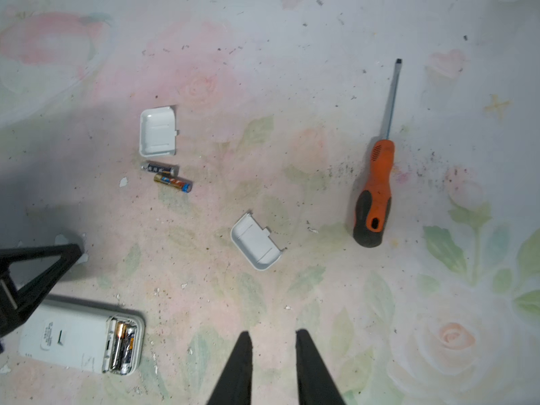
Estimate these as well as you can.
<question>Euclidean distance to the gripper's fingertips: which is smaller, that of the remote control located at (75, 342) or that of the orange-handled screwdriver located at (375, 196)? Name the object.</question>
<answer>orange-handled screwdriver</answer>
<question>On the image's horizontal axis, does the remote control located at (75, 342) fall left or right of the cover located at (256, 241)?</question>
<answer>left</answer>
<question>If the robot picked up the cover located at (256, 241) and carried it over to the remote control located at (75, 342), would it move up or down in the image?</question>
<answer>down</answer>
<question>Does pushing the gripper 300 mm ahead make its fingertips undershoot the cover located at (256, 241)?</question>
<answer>no</answer>
